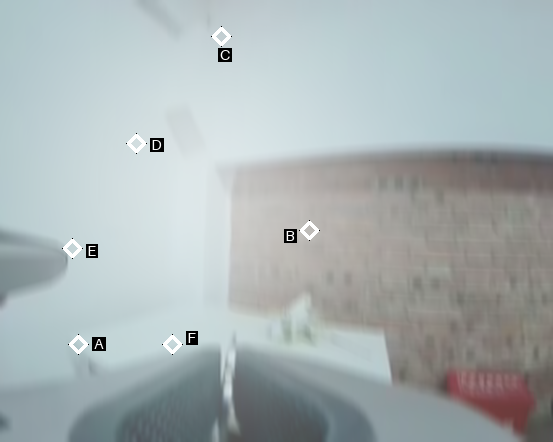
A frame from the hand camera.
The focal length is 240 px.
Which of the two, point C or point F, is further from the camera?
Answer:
point C
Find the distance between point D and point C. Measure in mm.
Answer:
860
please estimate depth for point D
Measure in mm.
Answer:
861
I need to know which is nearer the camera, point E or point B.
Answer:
point E
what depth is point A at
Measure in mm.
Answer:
467
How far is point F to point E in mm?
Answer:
453
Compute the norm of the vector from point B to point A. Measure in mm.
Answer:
994
